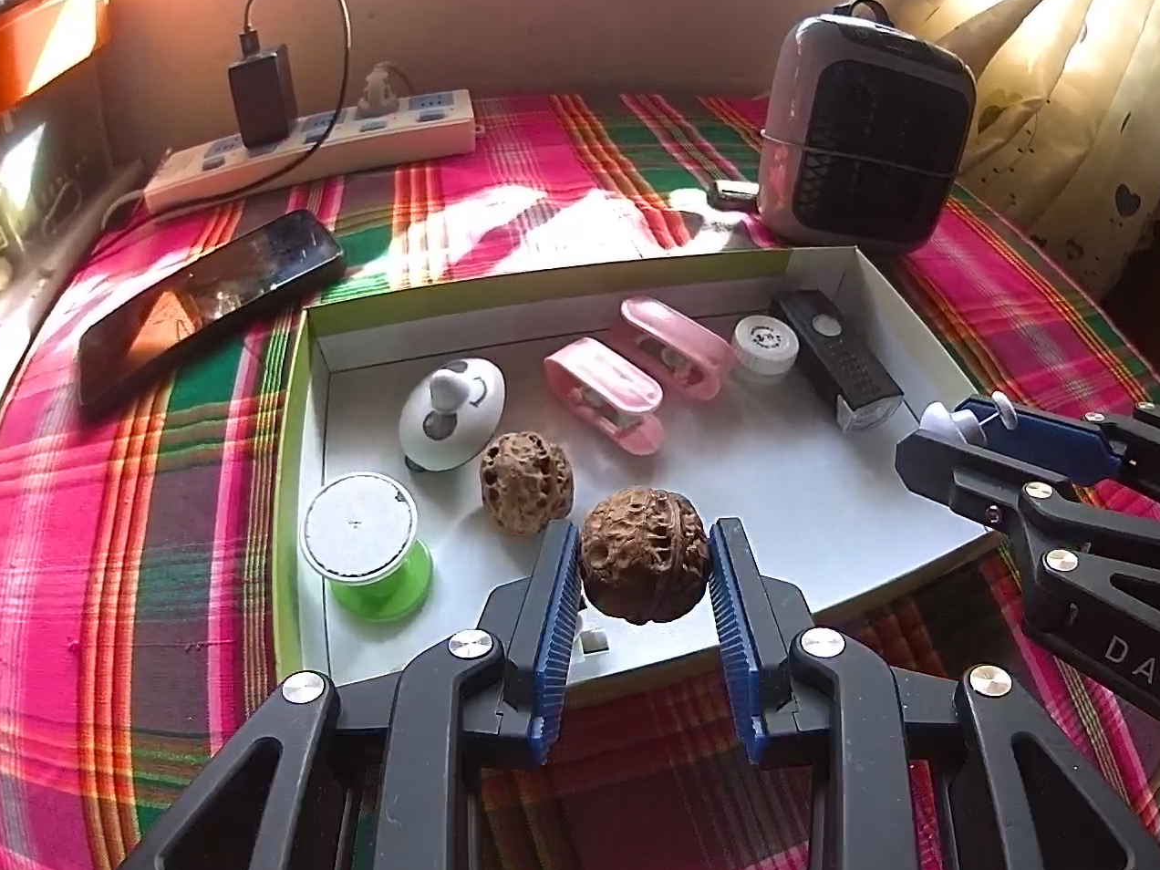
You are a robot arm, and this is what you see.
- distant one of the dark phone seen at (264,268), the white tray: dark phone
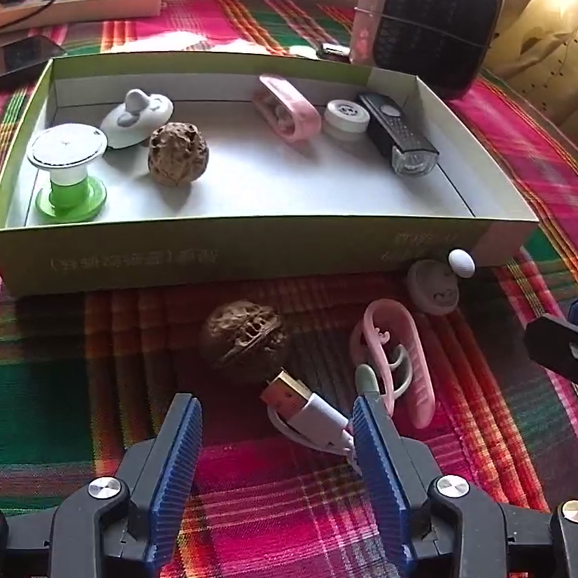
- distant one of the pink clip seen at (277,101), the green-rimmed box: pink clip
